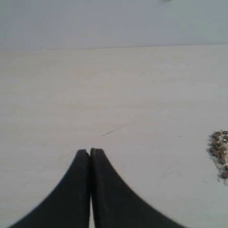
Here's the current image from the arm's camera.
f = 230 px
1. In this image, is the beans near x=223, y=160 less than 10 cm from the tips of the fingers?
Nope
